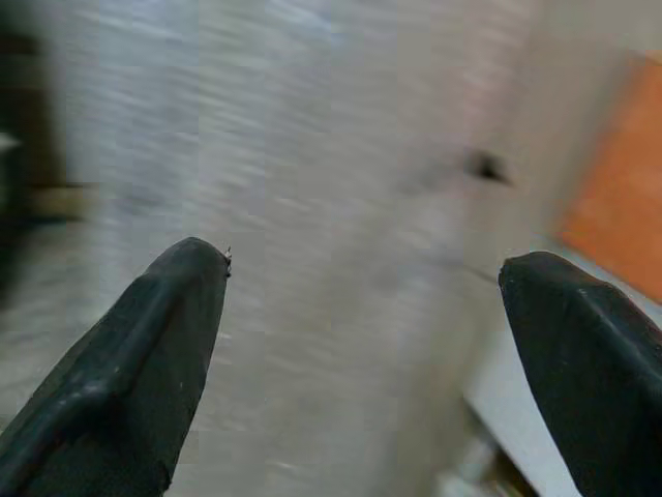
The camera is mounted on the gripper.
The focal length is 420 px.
The surface at <82, 412> lies at roughly 0.054 m from the camera.
The real-world distance between the surface at <108, 414> and the surface at <587, 375> is approximately 0.072 m.
Looking at the surface at <108, 414> and the surface at <549, 400>, what sits nearer the lens is the surface at <108, 414>.
Seen from the camera, the surface at <597, 441> lies at a depth of 0.068 m.
The camera is separated from the surface at <587, 375> by 0.069 m.
The surface at <600, 433> appears at a camera distance of 0.067 m.
From where the picture was taken, the surface at <597, 325> is about 0.066 m away.
